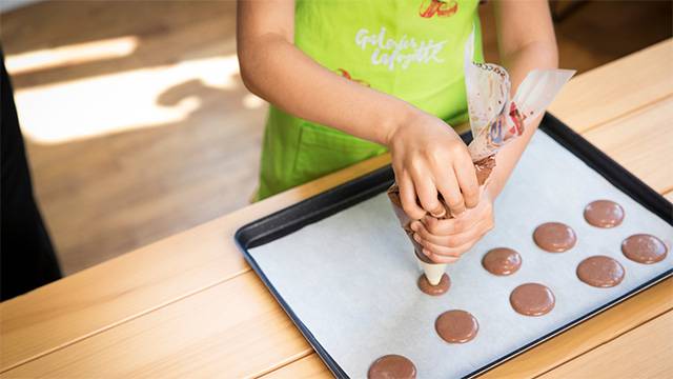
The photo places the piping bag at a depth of 1.22 metres.
